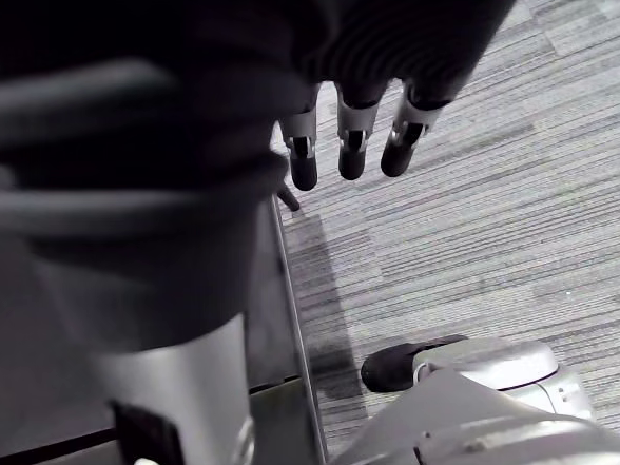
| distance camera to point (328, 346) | 581 mm |
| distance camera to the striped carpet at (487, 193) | 586 mm |
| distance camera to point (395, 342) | 556 mm |
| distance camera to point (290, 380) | 407 mm |
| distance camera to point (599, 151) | 551 mm |
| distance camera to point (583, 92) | 586 mm |
